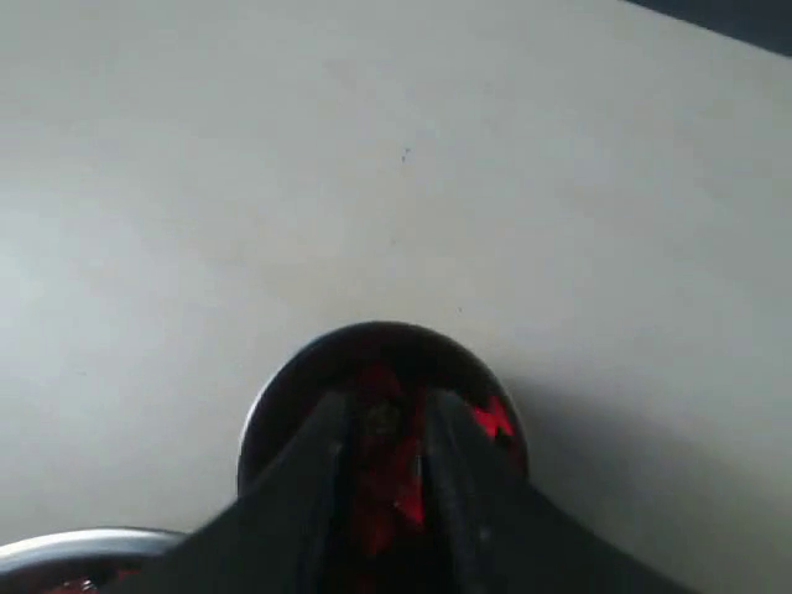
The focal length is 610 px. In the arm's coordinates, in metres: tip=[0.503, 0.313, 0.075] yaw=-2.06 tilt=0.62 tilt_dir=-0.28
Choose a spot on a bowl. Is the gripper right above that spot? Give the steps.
Bowl: at (418, 353)
Where the gripper would land: (426, 429)
Gap right in the image ≈ 0.003 m
Gap up in the image ≈ 0.018 m
Image right, in the arm's axes = (cos(yaw), sin(yaw)) = (cos(-2.06), sin(-2.06)) = (-0.470, -0.883)
Image up, in the arm's axes = (-sin(yaw), cos(yaw)) = (0.883, -0.470)
Move = gap right · image right + gap up · image up = 0.003 · (-0.470, -0.883) + 0.018 · (0.883, -0.470) = (0.014, -0.011) m
New position = tip + move = (0.503, 0.313) + (0.014, -0.011) = (0.517, 0.302) m
Length of the move = √(0.014² + (-0.011)²) = 0.018 m
Lined up (within 0.02 m)? 0.018 < 0.02, so yes
